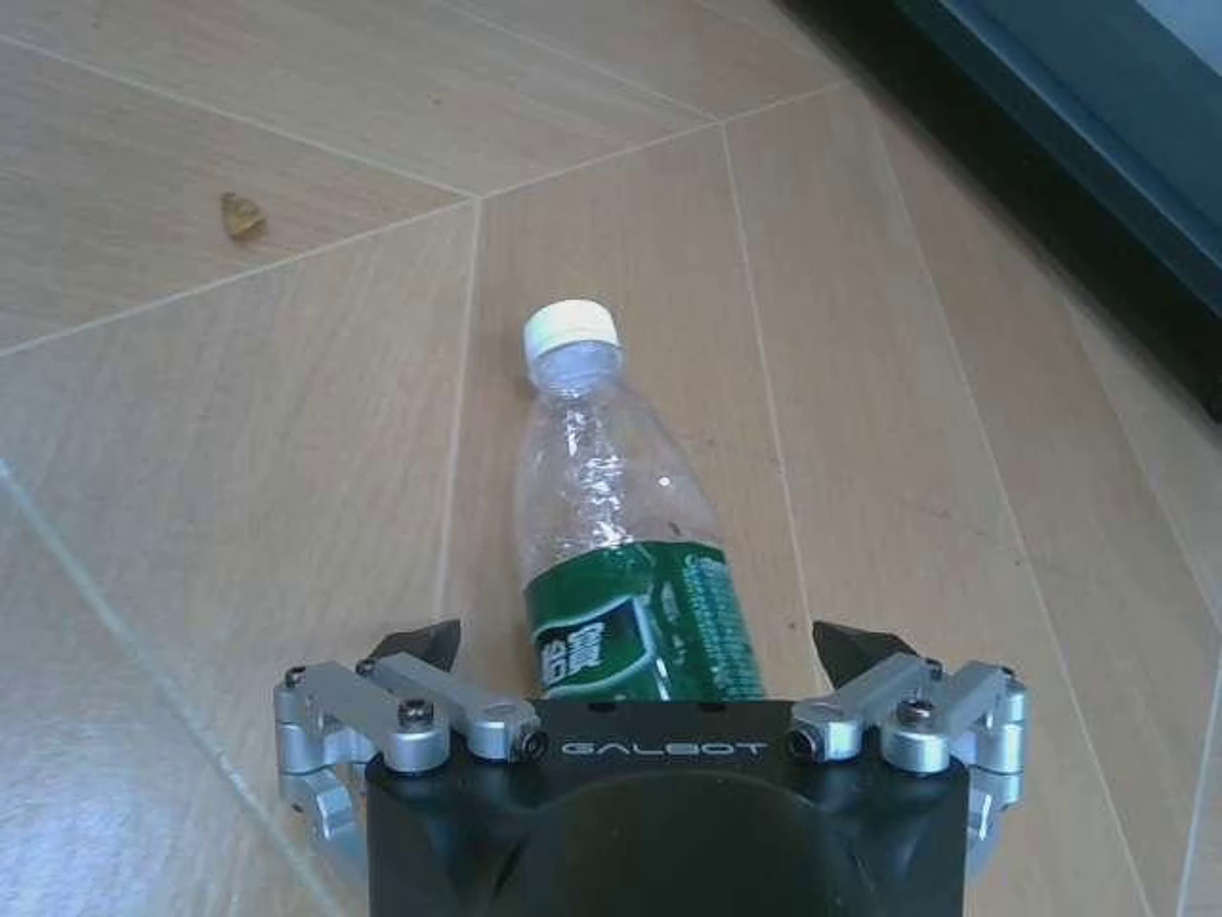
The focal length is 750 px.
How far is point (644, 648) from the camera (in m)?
0.185
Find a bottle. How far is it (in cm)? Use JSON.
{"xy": [634, 612], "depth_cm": 19.0}
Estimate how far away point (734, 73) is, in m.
0.488
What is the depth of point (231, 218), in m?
0.266
